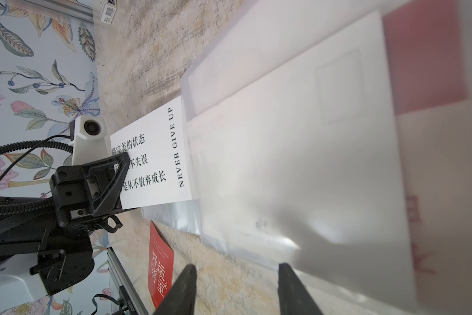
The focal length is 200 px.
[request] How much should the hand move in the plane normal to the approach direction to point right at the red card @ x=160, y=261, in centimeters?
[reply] 12.5 centimeters left; 18.0 centimeters down
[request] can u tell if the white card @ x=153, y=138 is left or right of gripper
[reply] Left
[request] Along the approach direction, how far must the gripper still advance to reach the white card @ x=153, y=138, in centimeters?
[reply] 13.0 centimeters
